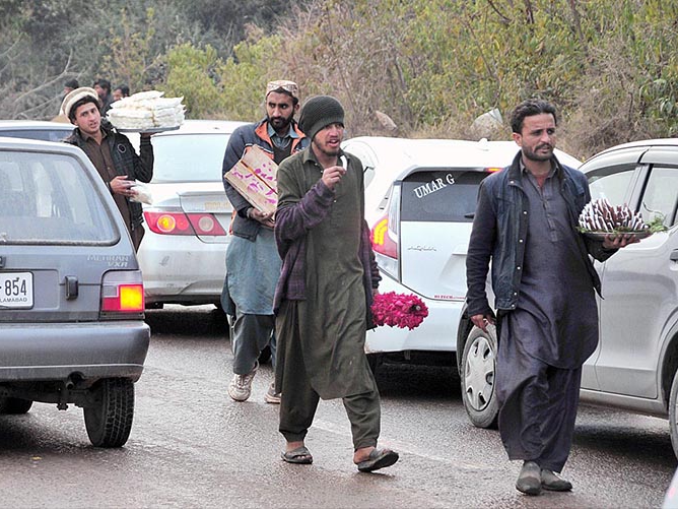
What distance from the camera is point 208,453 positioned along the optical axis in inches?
594

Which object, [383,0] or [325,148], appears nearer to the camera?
[325,148]

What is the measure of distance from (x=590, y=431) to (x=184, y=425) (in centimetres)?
251

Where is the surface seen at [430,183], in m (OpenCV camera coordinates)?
(0.60, -0.46, 18.36)

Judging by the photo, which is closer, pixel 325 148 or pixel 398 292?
pixel 325 148

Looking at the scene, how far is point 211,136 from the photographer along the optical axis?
86.0ft

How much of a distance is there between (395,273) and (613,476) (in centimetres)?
417

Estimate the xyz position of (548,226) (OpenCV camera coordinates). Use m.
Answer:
(1.00, -0.14, 13.36)

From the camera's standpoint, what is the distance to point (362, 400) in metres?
13.9

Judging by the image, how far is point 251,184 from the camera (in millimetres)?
17626

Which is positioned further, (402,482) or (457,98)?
(457,98)

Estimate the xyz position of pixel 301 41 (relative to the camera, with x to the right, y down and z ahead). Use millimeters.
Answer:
(-614, -3533, 46612)

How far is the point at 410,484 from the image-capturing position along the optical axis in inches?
537

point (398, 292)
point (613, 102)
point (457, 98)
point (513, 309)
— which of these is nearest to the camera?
point (513, 309)

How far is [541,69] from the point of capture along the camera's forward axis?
35055 millimetres

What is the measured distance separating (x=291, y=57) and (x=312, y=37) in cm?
232

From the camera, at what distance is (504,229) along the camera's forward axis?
43.9 feet

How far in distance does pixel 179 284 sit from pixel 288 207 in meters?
10.0

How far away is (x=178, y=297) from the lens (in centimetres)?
2433

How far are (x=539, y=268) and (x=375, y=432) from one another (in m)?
1.25

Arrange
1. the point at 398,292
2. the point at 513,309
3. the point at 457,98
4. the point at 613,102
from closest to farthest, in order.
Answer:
the point at 513,309 < the point at 398,292 < the point at 613,102 < the point at 457,98

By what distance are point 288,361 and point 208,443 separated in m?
1.54

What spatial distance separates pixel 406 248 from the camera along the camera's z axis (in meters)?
18.1
